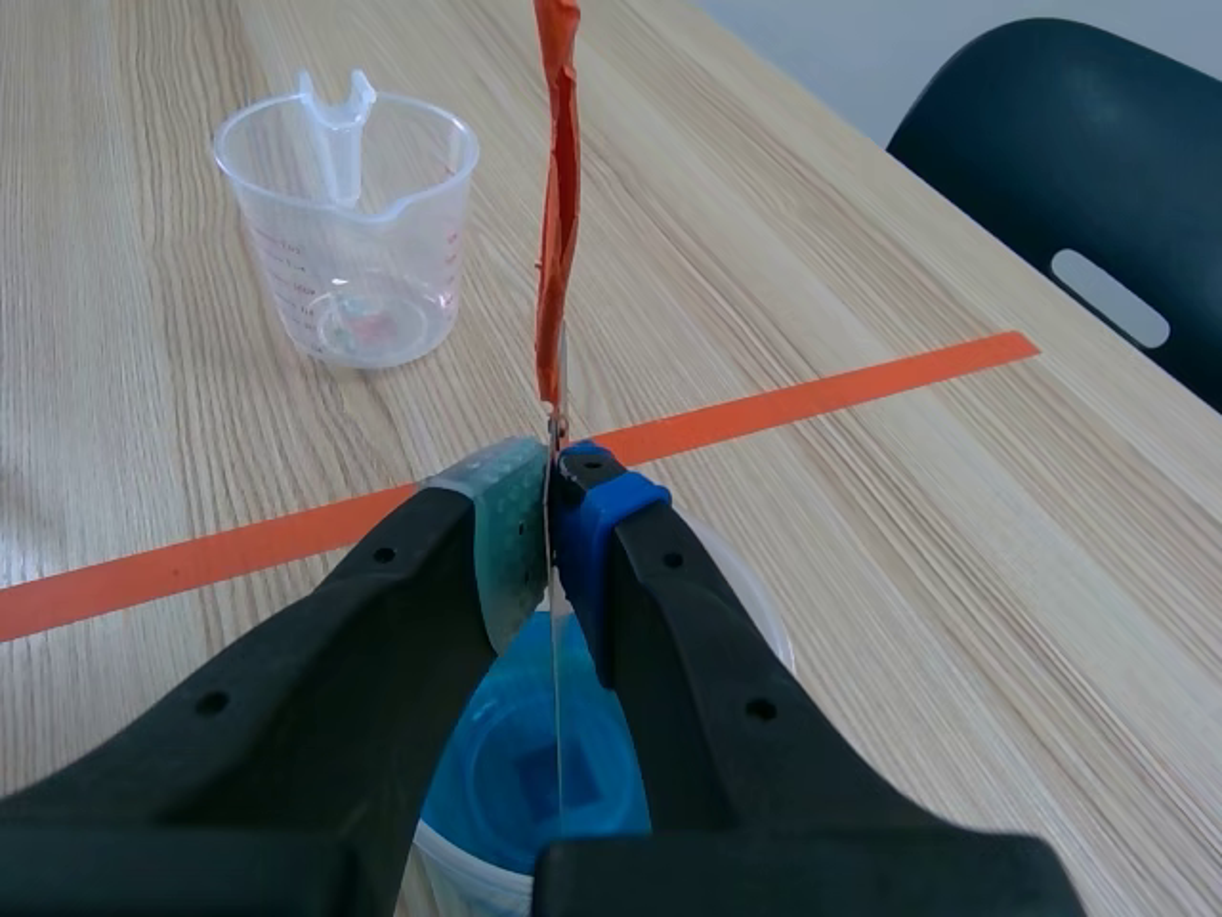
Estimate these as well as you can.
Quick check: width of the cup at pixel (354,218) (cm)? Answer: roughly 8.7 cm
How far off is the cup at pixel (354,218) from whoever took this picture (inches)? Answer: roughly 10.0 in
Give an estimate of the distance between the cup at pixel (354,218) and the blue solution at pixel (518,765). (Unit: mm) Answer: roughly 186 mm
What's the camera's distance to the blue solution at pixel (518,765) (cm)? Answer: roughly 21.9 cm
